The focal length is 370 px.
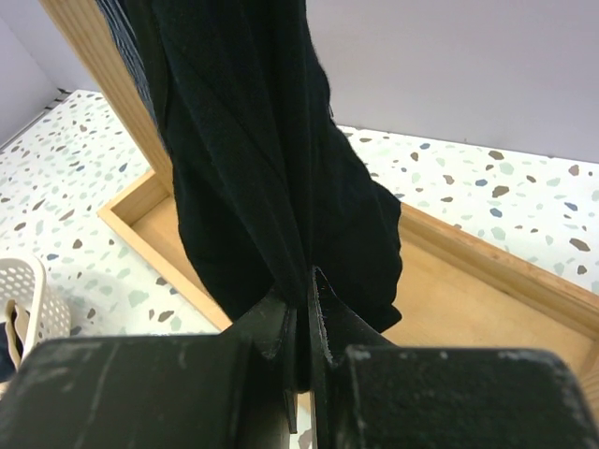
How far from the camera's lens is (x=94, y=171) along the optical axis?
0.636 meters

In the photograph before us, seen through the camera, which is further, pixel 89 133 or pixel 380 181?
pixel 89 133

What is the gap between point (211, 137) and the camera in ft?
0.340

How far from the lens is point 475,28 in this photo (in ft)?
1.348

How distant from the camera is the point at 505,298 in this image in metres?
0.382

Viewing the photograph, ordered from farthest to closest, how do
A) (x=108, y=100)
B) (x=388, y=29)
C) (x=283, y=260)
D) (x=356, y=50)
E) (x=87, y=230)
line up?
(x=87, y=230) → (x=356, y=50) → (x=388, y=29) → (x=108, y=100) → (x=283, y=260)

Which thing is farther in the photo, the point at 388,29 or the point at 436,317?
the point at 388,29

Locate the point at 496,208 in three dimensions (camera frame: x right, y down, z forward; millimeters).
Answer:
(237, -28, 458)

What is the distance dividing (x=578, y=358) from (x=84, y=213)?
66.4 cm

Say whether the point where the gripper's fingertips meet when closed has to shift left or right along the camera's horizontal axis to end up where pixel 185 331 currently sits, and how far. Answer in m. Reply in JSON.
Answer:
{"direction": "left", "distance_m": 0.140}

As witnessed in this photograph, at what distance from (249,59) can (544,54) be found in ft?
1.440

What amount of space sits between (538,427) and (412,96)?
0.537m

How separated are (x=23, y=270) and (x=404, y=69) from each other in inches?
21.20

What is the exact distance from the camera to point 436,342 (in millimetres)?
34

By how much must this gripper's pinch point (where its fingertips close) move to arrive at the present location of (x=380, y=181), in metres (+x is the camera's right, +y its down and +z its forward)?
(0.104, -0.085, 0.365)

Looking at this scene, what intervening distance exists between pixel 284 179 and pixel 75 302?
0.478 metres

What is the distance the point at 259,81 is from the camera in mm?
104

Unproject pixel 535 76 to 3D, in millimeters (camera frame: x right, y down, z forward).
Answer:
(267, -180, 425)

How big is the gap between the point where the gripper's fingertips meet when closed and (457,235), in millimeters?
284

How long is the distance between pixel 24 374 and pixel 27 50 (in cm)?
104.9

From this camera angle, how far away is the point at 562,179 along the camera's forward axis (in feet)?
1.532

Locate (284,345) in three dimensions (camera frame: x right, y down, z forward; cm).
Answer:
(-0.4, 2.4, 7.5)

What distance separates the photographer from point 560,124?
17.93 inches

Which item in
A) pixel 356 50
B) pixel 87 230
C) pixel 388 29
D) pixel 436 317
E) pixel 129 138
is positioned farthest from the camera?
pixel 129 138

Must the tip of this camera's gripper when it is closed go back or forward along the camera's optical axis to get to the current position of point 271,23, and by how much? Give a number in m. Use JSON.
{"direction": "back", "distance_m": 0.046}

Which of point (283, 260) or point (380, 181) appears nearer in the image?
point (283, 260)

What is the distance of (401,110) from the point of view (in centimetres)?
53.5
